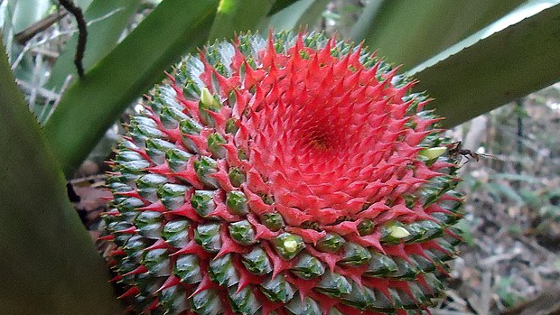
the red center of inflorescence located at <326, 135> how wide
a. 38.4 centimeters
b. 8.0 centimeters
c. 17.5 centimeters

b.

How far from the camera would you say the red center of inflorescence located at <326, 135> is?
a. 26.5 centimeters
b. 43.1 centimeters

a.

